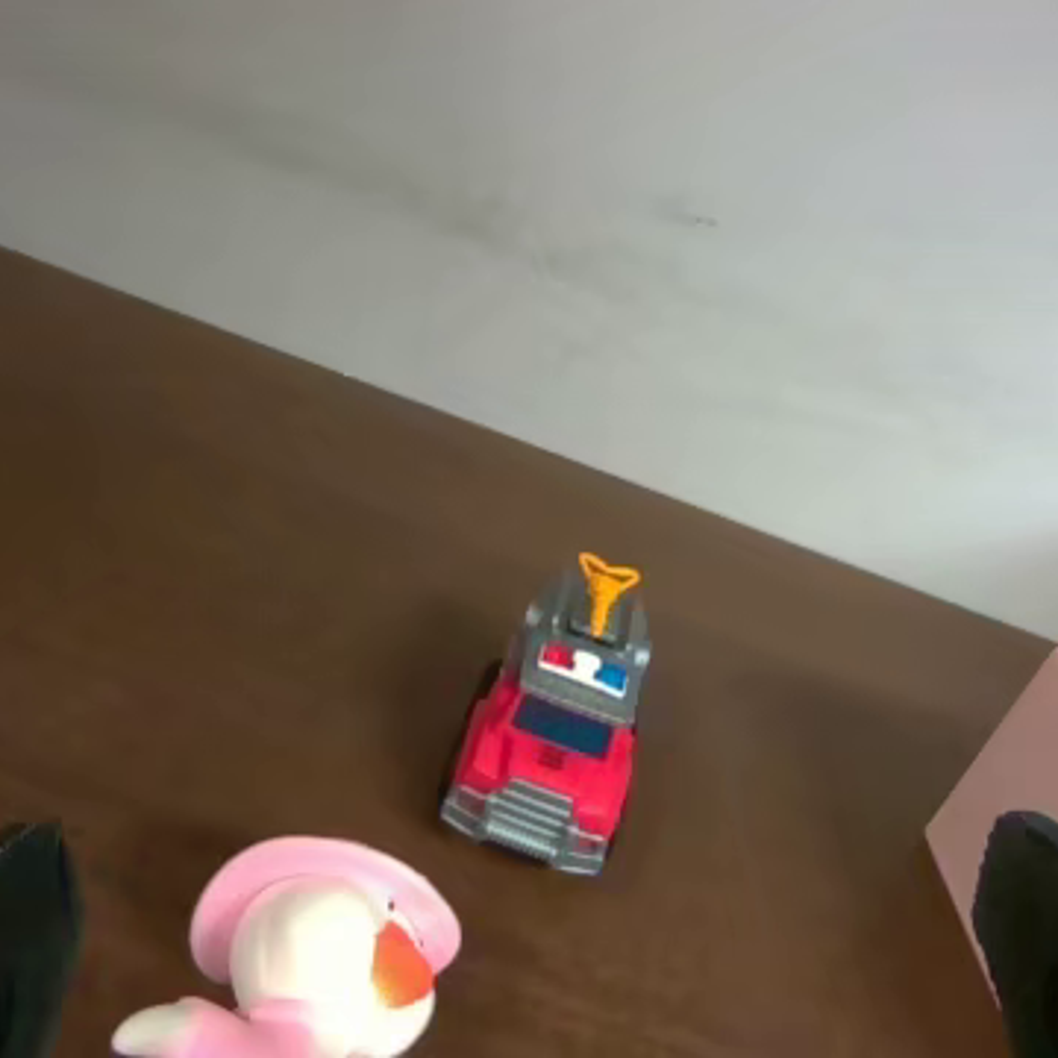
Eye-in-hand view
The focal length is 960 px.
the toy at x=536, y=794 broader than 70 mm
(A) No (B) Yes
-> A
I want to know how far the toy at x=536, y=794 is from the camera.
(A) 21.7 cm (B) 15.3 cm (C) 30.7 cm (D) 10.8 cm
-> C
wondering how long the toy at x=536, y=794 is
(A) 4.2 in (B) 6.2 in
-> A
